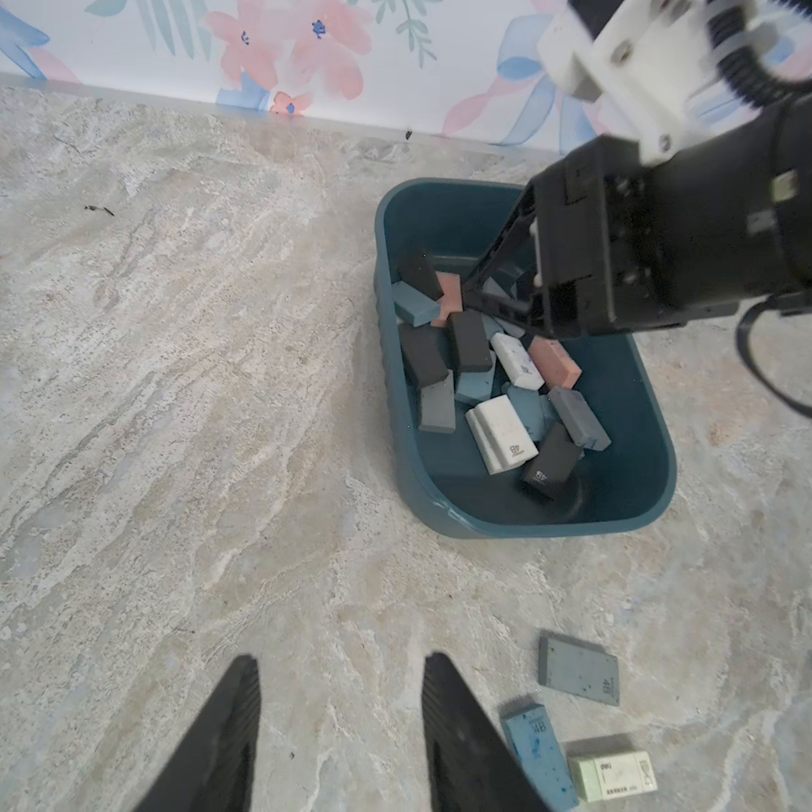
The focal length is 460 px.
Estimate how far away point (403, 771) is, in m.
0.240
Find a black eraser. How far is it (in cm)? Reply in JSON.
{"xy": [414, 266], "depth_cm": 35.8}
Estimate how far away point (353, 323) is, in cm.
34.9
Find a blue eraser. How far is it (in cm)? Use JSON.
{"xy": [531, 737], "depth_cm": 24.6}
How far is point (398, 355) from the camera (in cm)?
26.5
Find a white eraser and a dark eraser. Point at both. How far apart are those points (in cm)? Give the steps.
White eraser: at (517, 365), depth ≈ 32.4 cm
Dark eraser: at (427, 370), depth ≈ 31.5 cm
Offset in the image plane ≈ 6.6 cm
Depth offset = 32.4 - 31.5 = 0.9 cm
Total distance = √(offset in the image plane² + depth offset²) = √(6.6² + 0.9²) = 6.7 cm
